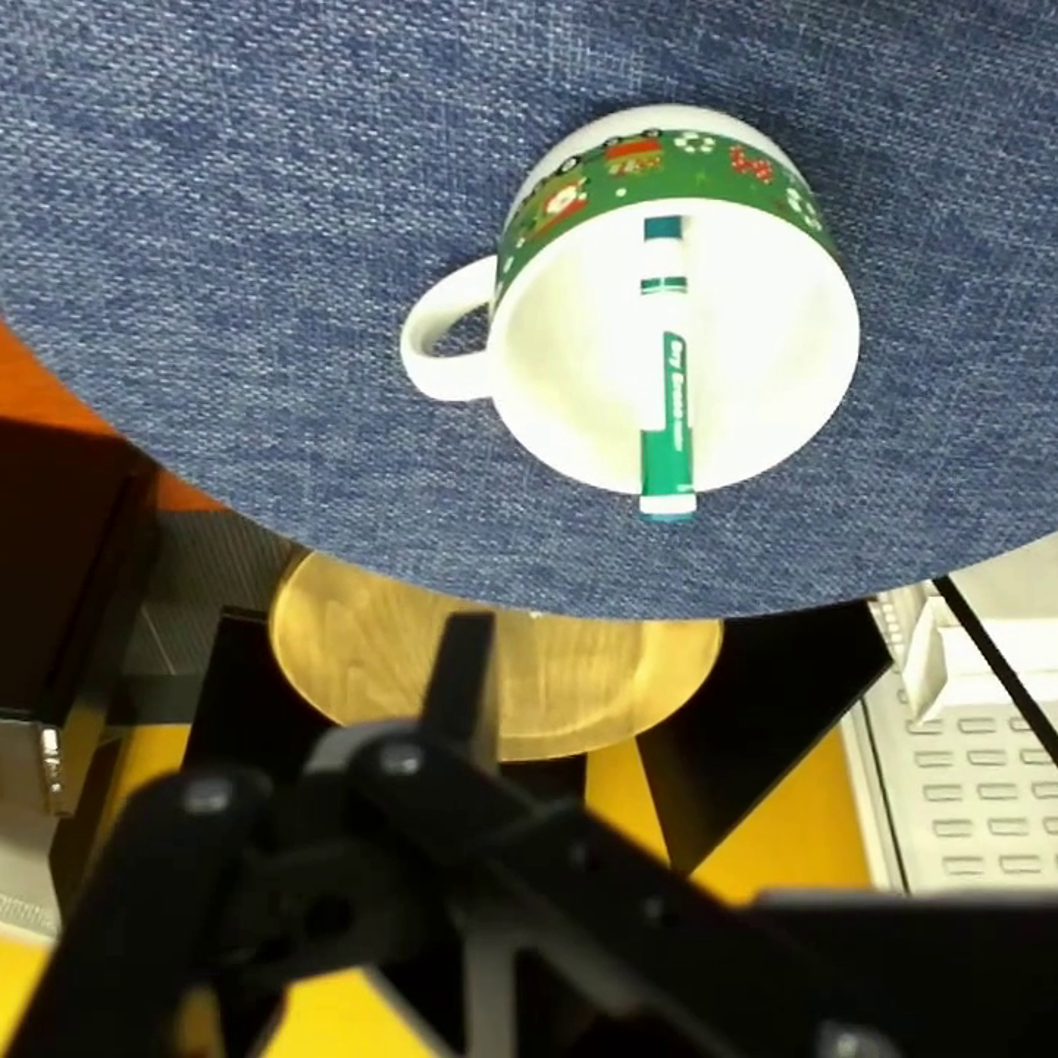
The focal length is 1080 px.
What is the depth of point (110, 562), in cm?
130.5
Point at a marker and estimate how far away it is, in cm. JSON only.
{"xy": [669, 384], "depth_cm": 37.3}
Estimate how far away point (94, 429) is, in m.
1.43
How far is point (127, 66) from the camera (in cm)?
36.1
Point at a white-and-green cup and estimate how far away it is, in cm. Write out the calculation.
Pixel: (808, 346)
Edge pixels: (537, 459), (793, 165)
Span in pixels = sqrt((793 - 537)^2 + (459 - 165)^2) = 390 px
Actual span: about 12.7 cm
Depth = focal length * actual span / span in pixels = 1080 * 12.7 / 390 = 35.2 cm
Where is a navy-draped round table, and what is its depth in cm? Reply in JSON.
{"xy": [221, 296], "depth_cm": 42.6}
